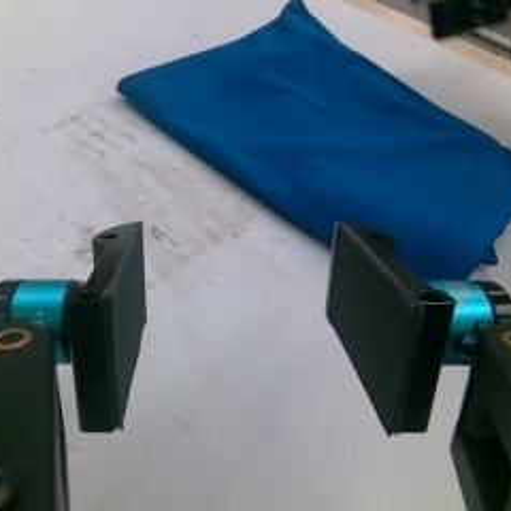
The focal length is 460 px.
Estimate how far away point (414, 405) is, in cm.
8.2
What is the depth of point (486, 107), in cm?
36.7
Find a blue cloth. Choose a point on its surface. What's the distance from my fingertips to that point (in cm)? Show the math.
Where the fingertips would meet: at (239, 263), depth: about 11.2 cm
Blue cloth: at (286, 111), depth: about 30.5 cm
Ahead = object depth - fingertip depth = 30.5 - 11.2 = 19.3 cm
Right of the fingertips: about 4.8 cm
Down from the fingertips: about -9.7 cm
Total distance = sqrt(ahead^2 + right^2 + down^2) = sqrt(19.3^2 + 4.8^2 + (-9.7)^2) = 22.1 cm
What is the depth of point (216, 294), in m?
0.201
